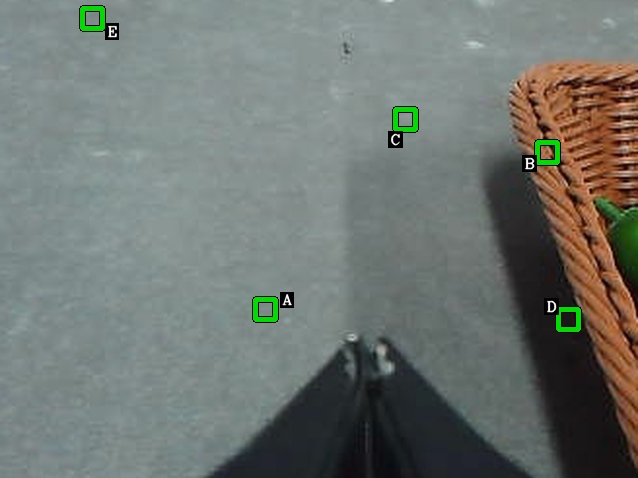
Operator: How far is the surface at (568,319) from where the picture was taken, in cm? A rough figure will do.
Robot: 32
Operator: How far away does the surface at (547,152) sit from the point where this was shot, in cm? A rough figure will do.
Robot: 29
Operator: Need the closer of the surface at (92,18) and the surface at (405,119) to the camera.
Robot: surface at (405,119)
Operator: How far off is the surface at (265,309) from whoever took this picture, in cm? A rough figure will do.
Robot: 32
